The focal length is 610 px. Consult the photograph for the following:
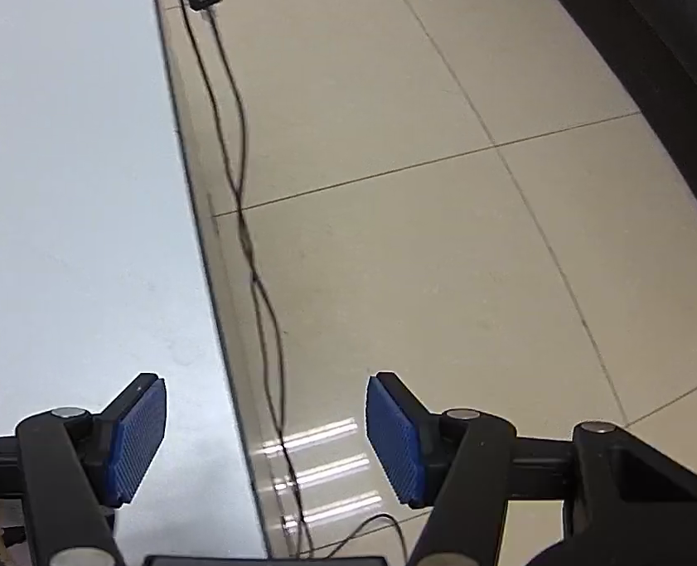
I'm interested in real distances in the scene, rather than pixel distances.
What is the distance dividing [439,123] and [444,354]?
0.481 metres

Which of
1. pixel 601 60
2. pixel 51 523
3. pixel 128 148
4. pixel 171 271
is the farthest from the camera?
pixel 601 60

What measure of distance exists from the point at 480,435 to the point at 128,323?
0.167 metres

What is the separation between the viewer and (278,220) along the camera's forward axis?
3.611 ft

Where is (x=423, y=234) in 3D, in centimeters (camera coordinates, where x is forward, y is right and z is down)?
(111.4, 13.7, -8.5)

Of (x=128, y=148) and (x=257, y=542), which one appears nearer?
(x=257, y=542)

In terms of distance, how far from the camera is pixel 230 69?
123.9cm

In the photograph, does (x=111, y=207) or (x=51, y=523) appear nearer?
(x=51, y=523)

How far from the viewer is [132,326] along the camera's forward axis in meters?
0.225

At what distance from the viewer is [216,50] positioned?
1.253 meters

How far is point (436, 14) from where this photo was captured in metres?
1.365

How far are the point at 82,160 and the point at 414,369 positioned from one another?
31.97 inches

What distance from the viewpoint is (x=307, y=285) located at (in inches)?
41.58

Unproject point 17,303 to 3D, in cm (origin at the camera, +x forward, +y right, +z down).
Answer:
(22.5, -13.2, 1.0)

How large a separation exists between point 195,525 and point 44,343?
0.092 meters

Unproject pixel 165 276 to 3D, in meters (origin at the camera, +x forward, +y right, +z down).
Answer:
(0.235, -0.071, -0.002)

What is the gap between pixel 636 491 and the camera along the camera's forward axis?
0.080 m

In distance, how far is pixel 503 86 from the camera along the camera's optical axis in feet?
4.203

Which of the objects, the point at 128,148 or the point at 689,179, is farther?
the point at 689,179

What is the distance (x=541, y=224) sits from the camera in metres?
1.143

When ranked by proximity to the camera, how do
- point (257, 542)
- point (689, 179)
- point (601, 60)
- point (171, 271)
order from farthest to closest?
point (601, 60)
point (689, 179)
point (171, 271)
point (257, 542)

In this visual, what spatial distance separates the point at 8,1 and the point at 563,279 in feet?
3.312

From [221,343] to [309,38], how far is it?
3.965 feet
